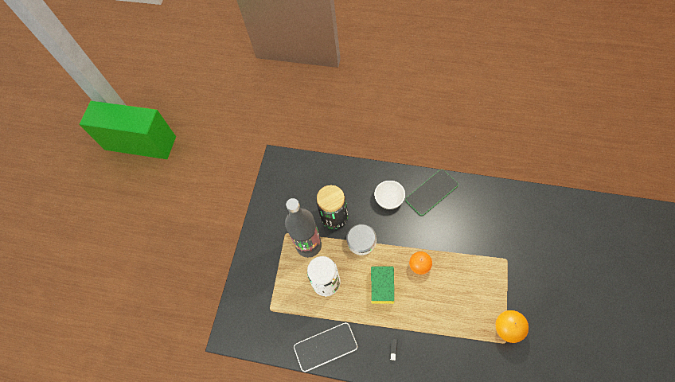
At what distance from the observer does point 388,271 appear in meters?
1.382

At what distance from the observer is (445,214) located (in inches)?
58.37

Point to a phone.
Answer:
[431,192]

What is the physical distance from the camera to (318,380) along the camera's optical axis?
84.06 inches

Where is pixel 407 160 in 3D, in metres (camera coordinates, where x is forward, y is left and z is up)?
(2.543, -0.355, 0.154)

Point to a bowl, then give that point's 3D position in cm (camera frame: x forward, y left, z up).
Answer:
[389,194], at (151.9, -15.7, -1.1)

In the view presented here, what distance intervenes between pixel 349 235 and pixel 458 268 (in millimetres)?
316

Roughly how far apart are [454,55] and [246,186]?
1.348m

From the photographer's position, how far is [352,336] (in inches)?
53.09

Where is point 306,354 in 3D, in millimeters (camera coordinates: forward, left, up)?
(1338, 81, -434)

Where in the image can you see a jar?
(332, 207)

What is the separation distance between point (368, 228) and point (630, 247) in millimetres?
724

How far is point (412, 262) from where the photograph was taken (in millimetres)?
1376

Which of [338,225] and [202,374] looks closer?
[338,225]

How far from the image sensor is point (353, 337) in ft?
4.421

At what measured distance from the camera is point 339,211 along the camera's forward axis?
137.7cm

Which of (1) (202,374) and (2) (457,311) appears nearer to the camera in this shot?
(2) (457,311)

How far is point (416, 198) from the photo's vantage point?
1.502m

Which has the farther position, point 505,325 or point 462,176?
point 462,176

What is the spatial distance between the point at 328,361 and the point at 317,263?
26.4 centimetres
